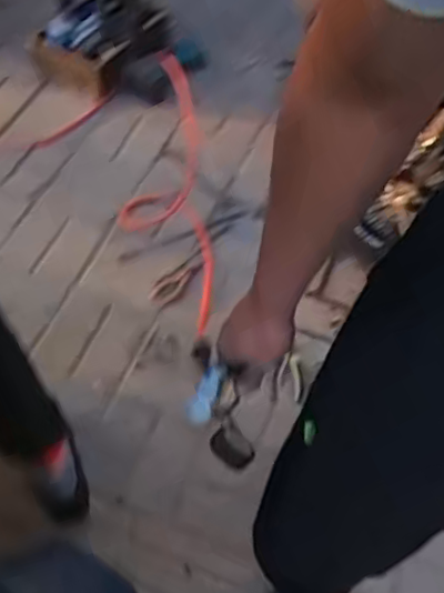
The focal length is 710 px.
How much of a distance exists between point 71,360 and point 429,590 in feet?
2.397

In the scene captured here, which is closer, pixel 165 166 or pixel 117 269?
pixel 117 269

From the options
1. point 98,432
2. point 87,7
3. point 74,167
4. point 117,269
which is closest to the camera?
point 98,432

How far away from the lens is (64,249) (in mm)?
1446

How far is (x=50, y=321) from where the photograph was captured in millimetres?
1336

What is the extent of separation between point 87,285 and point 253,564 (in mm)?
624

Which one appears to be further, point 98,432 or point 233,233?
point 233,233

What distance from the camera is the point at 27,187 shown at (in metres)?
1.515

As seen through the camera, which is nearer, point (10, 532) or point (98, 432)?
point (10, 532)

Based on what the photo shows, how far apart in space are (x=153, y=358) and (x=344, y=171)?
3.011 feet

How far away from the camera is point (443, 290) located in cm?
50.1

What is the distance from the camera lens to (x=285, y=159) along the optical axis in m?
0.507

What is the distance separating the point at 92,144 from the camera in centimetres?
160.8

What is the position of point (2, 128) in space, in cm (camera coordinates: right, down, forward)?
(-49.2, -37.4, 161.6)

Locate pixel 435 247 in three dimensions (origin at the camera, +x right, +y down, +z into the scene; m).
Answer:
(0.145, -0.033, 0.491)

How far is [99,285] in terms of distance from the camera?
1410 millimetres

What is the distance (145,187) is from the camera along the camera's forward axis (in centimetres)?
158.2

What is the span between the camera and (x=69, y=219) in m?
1.487

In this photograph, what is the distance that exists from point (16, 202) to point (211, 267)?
43.1 centimetres

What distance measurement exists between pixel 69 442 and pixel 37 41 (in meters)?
0.998

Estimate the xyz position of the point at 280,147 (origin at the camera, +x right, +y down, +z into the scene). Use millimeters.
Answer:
(40, -102, 500)

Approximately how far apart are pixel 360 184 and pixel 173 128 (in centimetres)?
126.7

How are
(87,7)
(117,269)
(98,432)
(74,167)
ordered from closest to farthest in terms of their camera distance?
(98,432) < (117,269) < (74,167) < (87,7)
